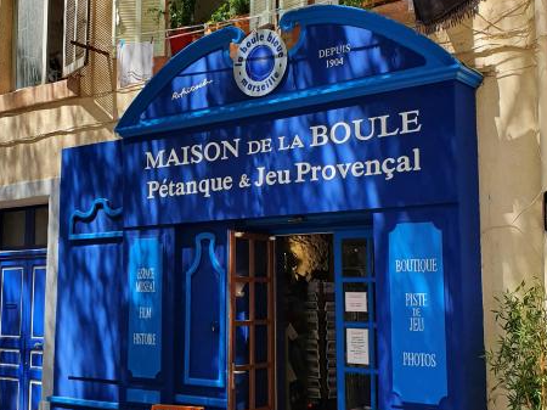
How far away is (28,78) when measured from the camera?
1048cm

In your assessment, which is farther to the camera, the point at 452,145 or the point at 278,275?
the point at 278,275

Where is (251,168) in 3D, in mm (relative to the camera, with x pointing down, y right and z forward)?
(-327, -202, 7704)

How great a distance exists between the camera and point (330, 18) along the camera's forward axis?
7261 mm

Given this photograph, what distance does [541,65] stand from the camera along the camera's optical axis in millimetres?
6341

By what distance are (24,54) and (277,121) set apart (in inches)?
178

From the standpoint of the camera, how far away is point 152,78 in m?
8.46

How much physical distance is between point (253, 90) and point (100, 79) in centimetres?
236

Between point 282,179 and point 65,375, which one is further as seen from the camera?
point 65,375

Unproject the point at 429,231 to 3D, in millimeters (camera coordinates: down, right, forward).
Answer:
(200, 1173, 6563)

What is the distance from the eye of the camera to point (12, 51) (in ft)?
35.2

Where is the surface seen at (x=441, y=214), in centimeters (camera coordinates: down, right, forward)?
(7, 126, 653)

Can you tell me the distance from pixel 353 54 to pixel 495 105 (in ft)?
4.06

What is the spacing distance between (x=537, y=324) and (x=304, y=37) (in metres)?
3.08

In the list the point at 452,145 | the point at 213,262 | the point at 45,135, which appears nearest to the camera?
the point at 452,145

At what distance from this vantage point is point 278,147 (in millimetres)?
7515

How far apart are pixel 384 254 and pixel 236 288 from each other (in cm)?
170

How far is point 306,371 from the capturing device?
28.5 ft

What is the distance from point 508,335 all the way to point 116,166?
4485 millimetres

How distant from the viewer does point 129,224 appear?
8.57 m

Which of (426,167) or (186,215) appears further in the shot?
(186,215)

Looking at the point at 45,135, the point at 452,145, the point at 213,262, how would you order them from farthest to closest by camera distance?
the point at 45,135 > the point at 213,262 > the point at 452,145

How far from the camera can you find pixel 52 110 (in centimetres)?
976
